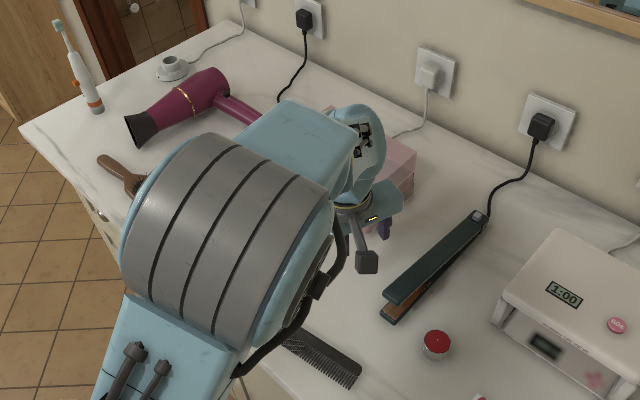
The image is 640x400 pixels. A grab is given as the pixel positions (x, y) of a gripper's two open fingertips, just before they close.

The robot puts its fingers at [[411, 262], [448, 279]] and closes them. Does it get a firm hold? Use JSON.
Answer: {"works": true}

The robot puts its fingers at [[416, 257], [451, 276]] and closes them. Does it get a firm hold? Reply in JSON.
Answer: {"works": true}

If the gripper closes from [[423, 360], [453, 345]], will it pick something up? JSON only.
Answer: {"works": true}

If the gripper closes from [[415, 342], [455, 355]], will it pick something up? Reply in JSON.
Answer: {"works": true}

